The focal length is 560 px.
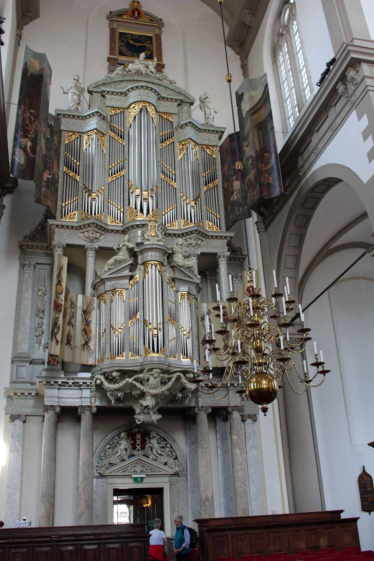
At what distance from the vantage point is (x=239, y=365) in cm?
782

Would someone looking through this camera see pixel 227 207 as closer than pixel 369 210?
No

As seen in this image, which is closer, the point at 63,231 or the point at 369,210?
the point at 369,210

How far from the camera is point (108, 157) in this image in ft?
45.3

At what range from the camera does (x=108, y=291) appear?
11.6 m

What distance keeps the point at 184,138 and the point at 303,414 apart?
756 centimetres

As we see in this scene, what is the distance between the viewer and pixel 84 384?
36.7 ft

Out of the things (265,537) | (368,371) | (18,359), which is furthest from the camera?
(368,371)

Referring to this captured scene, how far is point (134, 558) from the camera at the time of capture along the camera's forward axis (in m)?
8.38

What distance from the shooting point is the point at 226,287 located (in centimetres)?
1289

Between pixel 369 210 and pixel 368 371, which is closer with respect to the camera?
pixel 369 210

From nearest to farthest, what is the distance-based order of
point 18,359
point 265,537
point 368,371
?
point 265,537
point 18,359
point 368,371

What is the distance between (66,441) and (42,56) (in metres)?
9.07

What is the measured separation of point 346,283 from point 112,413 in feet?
27.5

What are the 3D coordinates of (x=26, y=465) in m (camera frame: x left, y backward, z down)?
(3.23, -11.23, 3.73)

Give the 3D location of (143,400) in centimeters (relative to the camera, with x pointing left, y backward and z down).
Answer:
(85, -1083, 233)

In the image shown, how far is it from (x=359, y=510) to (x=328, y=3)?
39.5ft

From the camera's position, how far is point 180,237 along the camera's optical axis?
13188 mm

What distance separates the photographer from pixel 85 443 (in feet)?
35.8

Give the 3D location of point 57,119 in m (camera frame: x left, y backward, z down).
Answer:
(3.24, -13.92, -4.03)

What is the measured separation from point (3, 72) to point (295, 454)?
11593mm

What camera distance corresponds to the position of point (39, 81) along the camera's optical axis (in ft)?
43.5

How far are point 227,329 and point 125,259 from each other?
272 centimetres
